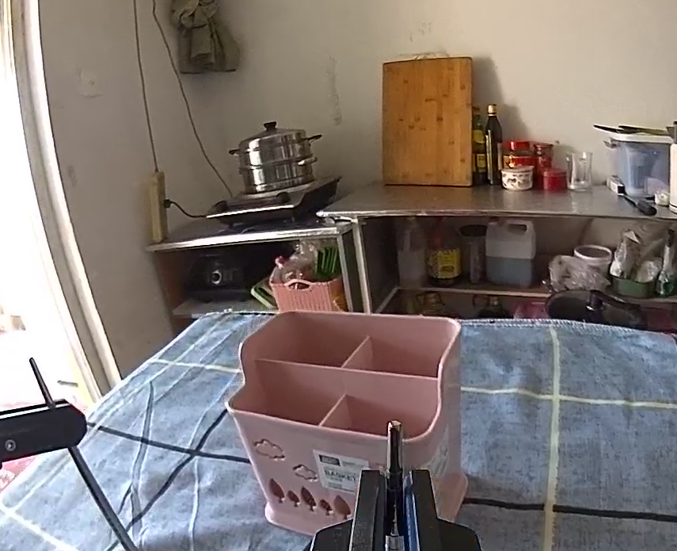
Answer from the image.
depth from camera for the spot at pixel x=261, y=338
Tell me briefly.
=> The spot at pixel x=261, y=338 has a depth from the camera of 0.36m.
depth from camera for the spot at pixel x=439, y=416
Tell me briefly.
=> The spot at pixel x=439, y=416 has a depth from the camera of 0.27m.
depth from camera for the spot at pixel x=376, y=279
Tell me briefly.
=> The spot at pixel x=376, y=279 has a depth from the camera of 1.47m.
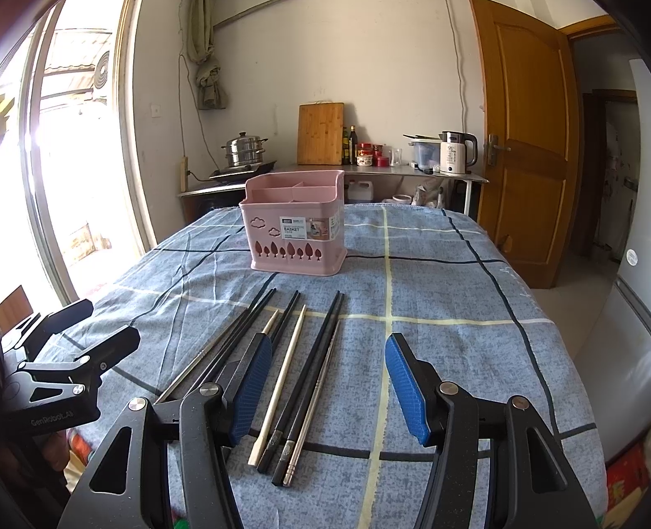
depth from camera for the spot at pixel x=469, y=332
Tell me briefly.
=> The spot at pixel x=469, y=332 has a depth from the camera of 0.24m.
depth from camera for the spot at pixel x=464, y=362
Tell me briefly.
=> The spot at pixel x=464, y=362 has a depth from the camera of 0.21m.
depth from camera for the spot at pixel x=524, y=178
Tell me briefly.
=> The spot at pixel x=524, y=178 has a depth from the camera of 1.12m.
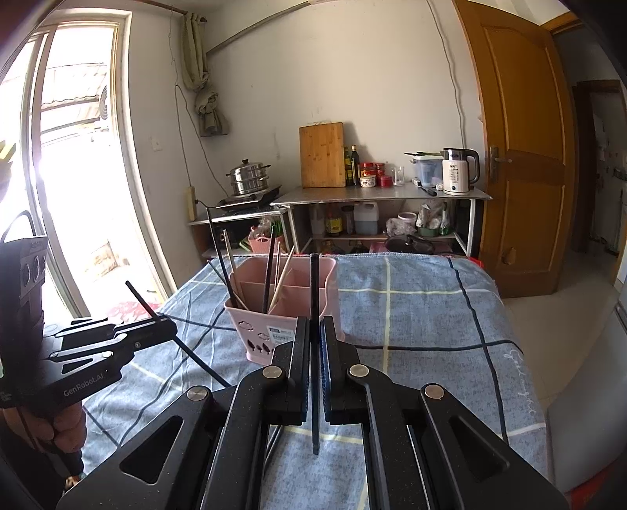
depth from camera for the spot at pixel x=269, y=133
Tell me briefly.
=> The spot at pixel x=269, y=133 has a depth from the camera of 1.54m.
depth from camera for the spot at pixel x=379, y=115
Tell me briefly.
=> The spot at pixel x=379, y=115 has a depth from the camera of 1.30m.
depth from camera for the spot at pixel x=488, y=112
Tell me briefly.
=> The spot at pixel x=488, y=112 has a depth from the camera of 0.82m.
